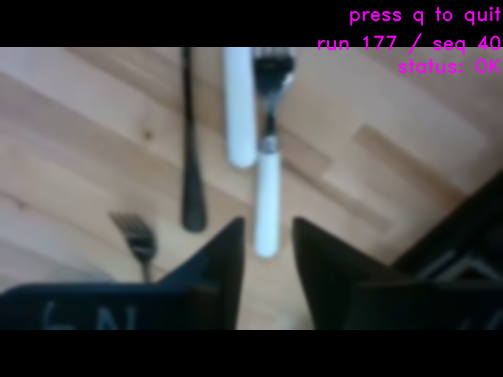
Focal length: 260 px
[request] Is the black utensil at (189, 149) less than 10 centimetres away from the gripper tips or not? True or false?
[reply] true
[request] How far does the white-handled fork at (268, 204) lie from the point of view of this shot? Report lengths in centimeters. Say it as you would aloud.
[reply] eighteen centimetres
